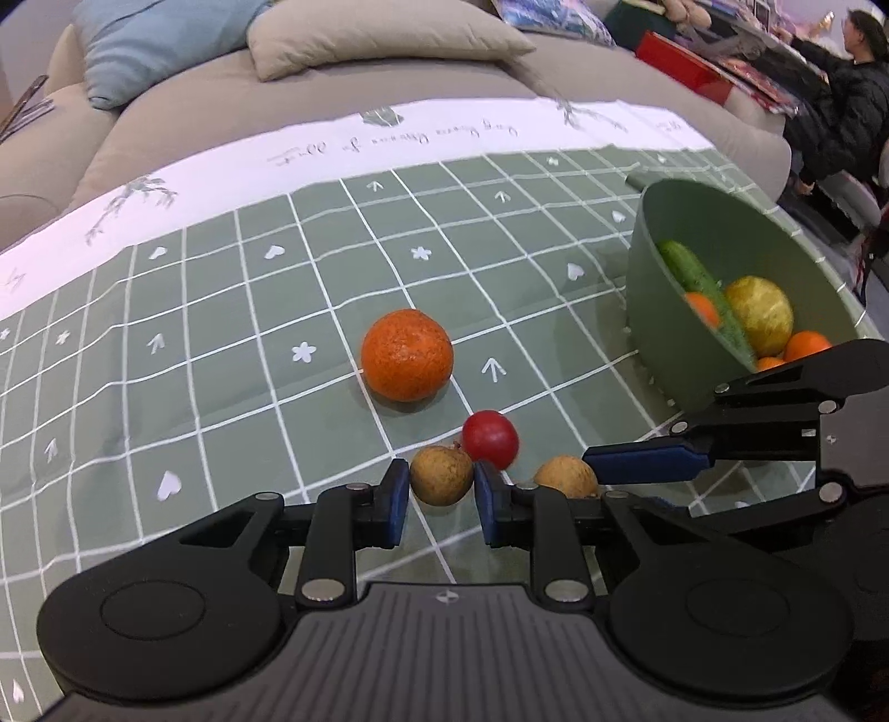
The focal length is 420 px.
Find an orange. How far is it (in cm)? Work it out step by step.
Location: (405, 349)
Edge pixels: (397, 310), (416, 401)
Span in pixels = sqrt((416 - 397)^2 + (401 - 310)^2) = 93 px
Actual span ≈ 4.5 cm
Depth = focal length * actual span / span in pixels = 420 * 4.5 / 93 = 20.3 cm
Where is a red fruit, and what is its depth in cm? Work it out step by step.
Location: (489, 435)
Edge pixels: (462, 427), (518, 447)
Span in pixels = sqrt((518 - 462)^2 + (447 - 427)^2) = 59 px
Actual span ≈ 2.8 cm
Depth = focal length * actual span / span in pixels = 420 * 2.8 / 59 = 19.9 cm
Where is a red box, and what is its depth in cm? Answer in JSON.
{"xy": [655, 51], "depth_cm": 74.4}
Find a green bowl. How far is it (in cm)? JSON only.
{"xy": [736, 241], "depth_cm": 26.4}
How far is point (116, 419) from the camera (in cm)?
18.8
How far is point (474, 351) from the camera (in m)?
0.240
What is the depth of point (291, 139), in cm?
37.2
